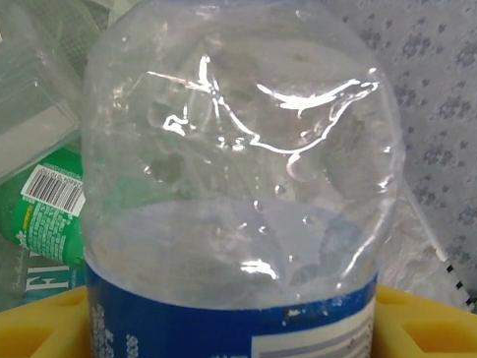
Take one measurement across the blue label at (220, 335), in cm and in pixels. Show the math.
Actual size ≈ 4.6 cm
Edges: (91, 329), (369, 343)
Size in pixels = √((369 - 91)² + (343 - 329)²) = 278 px
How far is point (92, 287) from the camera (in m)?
0.06
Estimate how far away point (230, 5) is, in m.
0.08
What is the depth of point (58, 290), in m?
0.22
